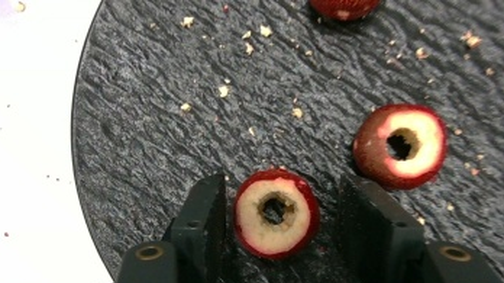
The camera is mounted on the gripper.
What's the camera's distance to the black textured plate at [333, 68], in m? Somewhere near 0.123 meters.
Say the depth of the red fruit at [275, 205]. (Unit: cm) Somewhere near 11.2 centimeters.
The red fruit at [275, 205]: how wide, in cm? roughly 2.7 centimeters
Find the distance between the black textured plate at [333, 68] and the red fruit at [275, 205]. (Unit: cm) 5.9 centimeters
